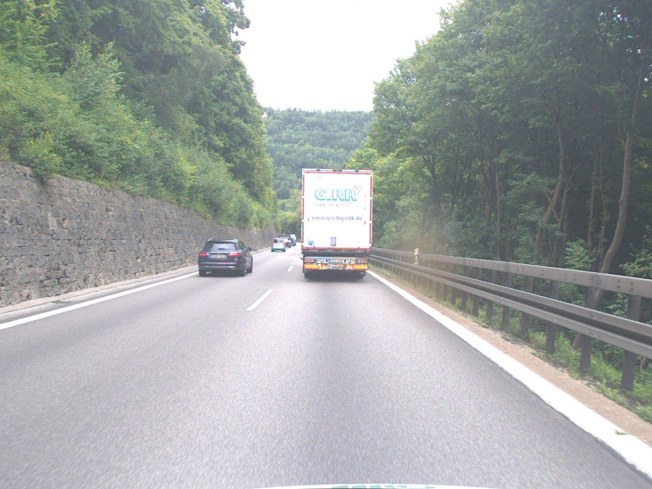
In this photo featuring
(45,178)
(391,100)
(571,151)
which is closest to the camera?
(45,178)

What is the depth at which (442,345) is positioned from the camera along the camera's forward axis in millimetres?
9700

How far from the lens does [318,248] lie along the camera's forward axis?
23048 millimetres

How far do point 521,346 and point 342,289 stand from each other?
435 inches

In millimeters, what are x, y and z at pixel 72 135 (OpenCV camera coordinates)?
(-7547, -3108, 19884)

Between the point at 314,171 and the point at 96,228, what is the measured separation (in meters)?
7.39

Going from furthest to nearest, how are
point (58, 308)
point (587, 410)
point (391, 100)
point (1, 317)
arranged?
point (391, 100) → point (58, 308) → point (1, 317) → point (587, 410)

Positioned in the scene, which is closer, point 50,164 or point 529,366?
point 529,366

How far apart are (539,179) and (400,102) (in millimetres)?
20426

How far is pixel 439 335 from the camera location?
1063 centimetres

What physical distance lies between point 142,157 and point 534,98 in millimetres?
15607

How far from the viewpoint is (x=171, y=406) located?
6158 mm

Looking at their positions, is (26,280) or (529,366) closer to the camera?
(529,366)

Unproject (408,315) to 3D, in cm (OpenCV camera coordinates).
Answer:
(168, 137, 1331)

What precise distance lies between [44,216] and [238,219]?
1880 inches

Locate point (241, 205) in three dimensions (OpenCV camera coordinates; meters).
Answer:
(-8.28, -3.59, 64.88)

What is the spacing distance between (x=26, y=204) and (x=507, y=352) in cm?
1197

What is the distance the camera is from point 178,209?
3385cm

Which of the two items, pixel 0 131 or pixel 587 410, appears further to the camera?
pixel 0 131

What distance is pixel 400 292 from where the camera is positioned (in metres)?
19.1

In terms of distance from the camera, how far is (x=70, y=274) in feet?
57.4

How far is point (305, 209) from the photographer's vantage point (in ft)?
75.9

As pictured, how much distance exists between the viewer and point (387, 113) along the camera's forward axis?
42390 millimetres
